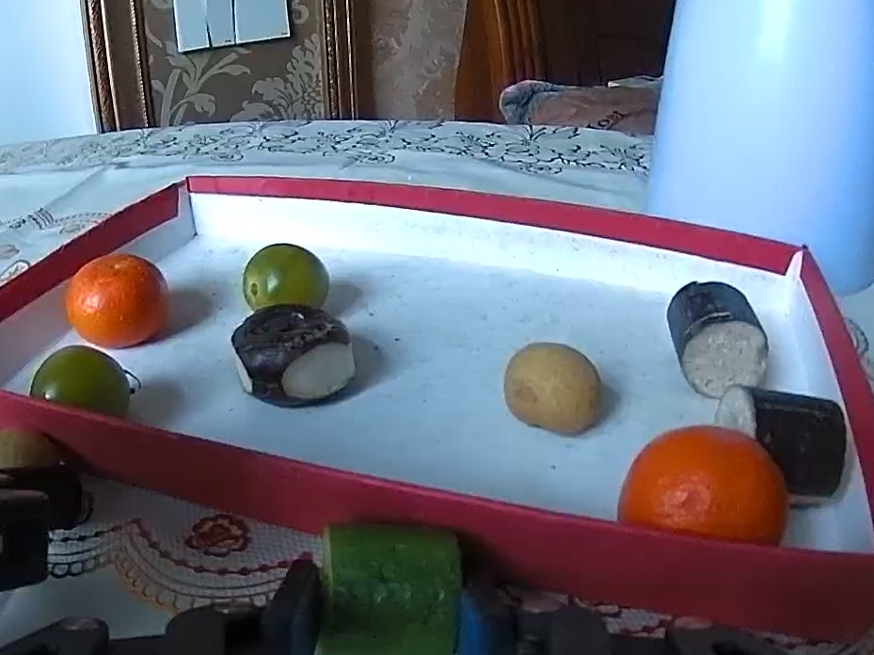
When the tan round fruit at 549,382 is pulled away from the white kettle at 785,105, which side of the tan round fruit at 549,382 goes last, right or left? Right.
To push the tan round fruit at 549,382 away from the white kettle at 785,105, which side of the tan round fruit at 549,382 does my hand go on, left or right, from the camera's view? Right.
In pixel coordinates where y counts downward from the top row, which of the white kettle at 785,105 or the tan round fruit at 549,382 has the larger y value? The tan round fruit.
